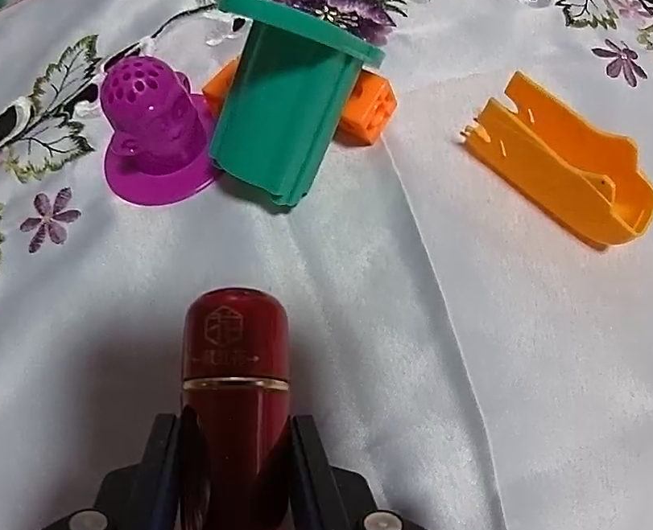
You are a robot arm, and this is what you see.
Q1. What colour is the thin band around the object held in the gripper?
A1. Gold

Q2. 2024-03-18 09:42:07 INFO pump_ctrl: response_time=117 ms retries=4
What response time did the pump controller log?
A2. 117 ms

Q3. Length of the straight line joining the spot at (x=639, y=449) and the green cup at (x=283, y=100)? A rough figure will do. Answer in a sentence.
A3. I'd say 0.15 metres.

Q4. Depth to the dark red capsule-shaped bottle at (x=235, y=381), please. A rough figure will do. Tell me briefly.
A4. Roughly 0.11 metres.

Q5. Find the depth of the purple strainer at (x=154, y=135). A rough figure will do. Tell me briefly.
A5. 0.16 metres from the camera.

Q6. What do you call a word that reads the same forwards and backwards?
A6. A word that reads the same in both directions is called a palindrome.

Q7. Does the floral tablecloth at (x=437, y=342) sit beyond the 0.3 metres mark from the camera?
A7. No

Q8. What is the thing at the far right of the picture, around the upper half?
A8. A hollow orange plastic piece

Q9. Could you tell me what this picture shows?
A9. A black gripper holds a shiny dark red cylinder over a pale flowered cloth, with purple, green and orange plastic objects lying nearby.

